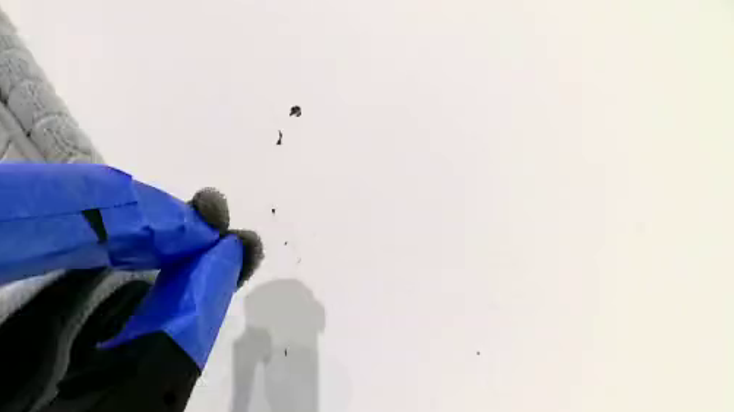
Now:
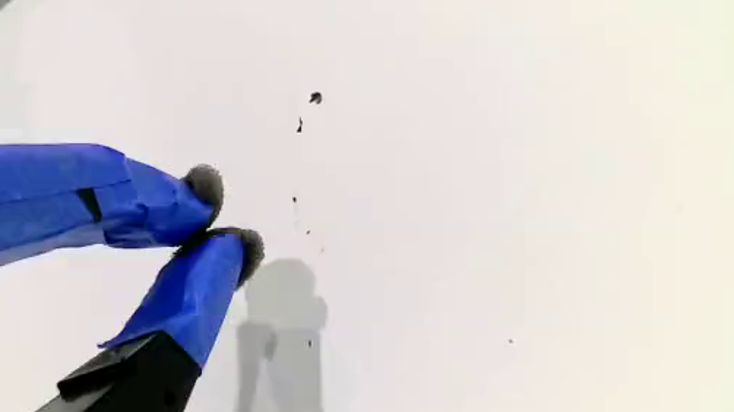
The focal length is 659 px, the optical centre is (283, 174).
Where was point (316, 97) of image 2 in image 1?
[296, 110]
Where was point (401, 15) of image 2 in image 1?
[375, 32]
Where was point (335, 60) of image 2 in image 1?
[313, 76]
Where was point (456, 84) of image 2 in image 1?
[429, 97]
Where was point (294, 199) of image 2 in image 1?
[273, 210]
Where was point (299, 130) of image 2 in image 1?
[278, 143]
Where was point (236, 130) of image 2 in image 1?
[219, 145]
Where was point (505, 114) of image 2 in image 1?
[475, 126]
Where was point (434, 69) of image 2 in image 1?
[408, 83]
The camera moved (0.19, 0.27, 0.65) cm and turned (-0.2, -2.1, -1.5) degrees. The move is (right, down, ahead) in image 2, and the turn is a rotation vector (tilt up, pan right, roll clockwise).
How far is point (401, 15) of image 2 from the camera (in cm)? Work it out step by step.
In image 1: (375, 32)
Lens distortion: small
Corrected for the turn = (375, 32) rotated by (0.2, 2.1, 1.5) degrees = (404, 32)
Parallax in y = 32 - 15 = 17 px
Pixels from centre = 32 - 174 = -142 px
Depth = (focal length * move down - pixels from centre * move ahead) / parallax = (659 * 0.27 - (-142) * 0.65) / 17 = (177.93 - (-92.3)) / 17 = 270.23 / 17 = 15.9 cm
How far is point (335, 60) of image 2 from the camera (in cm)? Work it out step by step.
In image 1: (313, 76)
Lens distortion: small
Corrected for the turn = (313, 76) rotated by (0.2, 2.1, 1.5) degrees = (340, 75)
Parallax in y = 75 - 60 = 15 px
Pixels from centre = 75 - 174 = -99 px
Depth = (focal length * move down - pixels from centre * move ahead) / parallax = (659 * 0.27 - (-99) * 0.65) / 15 = (177.93 - (-64.35)) / 15 = 242.28 / 15 = 16.2 cm
